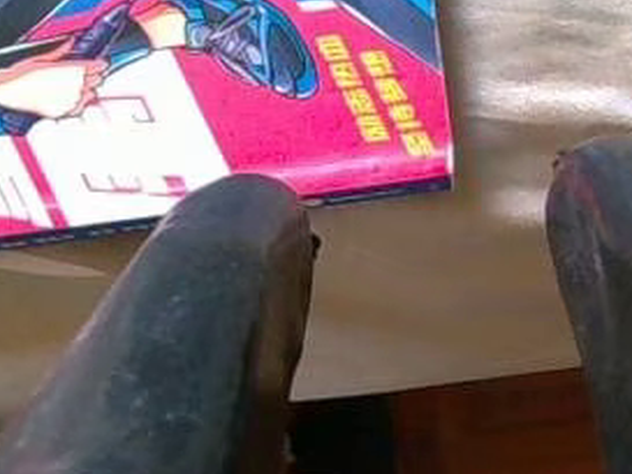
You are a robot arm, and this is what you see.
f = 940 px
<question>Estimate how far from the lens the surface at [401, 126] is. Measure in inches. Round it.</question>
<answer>9 inches.</answer>
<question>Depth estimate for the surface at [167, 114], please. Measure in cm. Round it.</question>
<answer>23 centimetres.</answer>
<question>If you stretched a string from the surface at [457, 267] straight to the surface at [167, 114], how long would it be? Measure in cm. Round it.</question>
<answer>8 centimetres.</answer>
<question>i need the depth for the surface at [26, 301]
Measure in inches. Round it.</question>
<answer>9 inches.</answer>
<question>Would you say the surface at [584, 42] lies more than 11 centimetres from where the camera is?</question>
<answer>Yes.</answer>
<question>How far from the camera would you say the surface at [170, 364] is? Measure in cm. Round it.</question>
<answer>6 centimetres.</answer>
